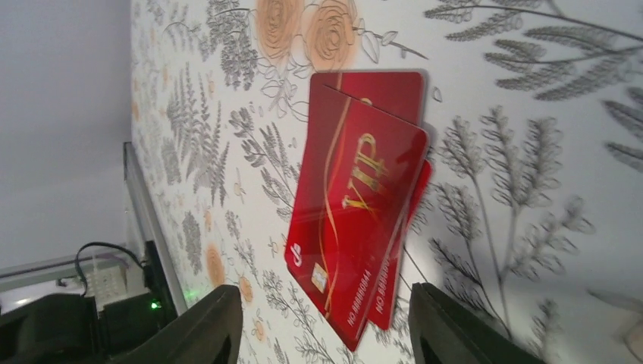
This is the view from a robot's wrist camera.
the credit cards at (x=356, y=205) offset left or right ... Right: 1 centimetre.
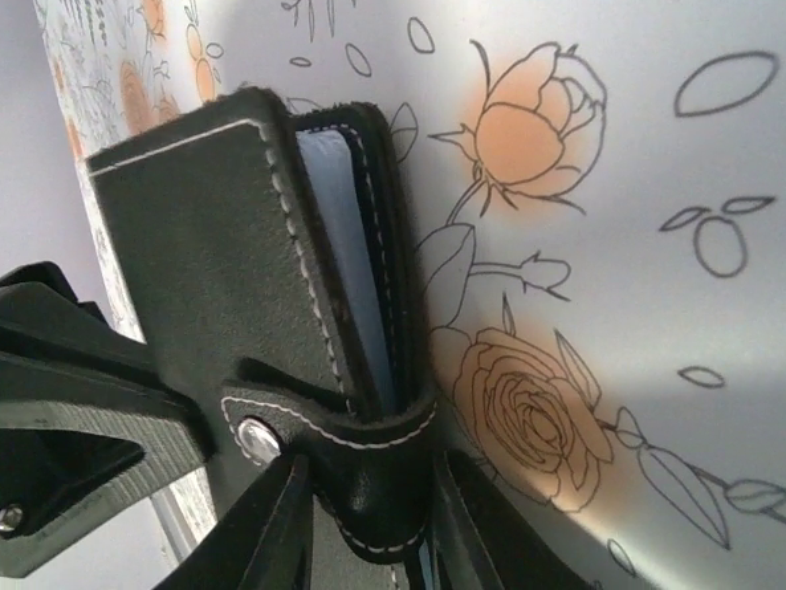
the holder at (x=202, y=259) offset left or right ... Left: 3 centimetres.
